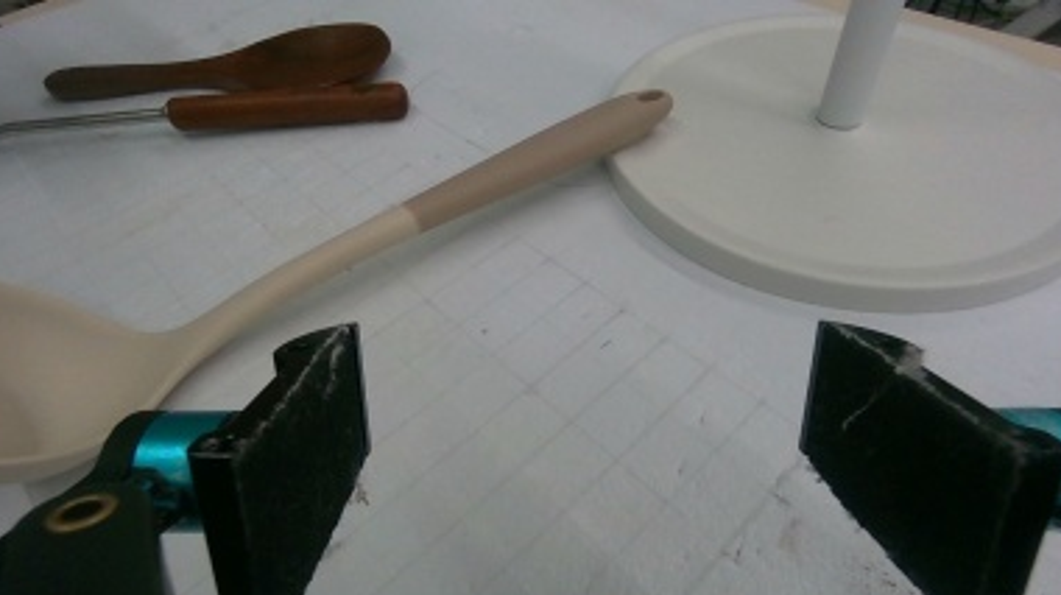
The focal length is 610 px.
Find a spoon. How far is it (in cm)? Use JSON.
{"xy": [322, 54], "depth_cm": 36.1}
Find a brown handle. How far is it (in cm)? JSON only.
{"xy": [342, 104], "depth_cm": 31.4}
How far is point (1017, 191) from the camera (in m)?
0.229
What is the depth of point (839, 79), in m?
0.252
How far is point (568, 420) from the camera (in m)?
0.197
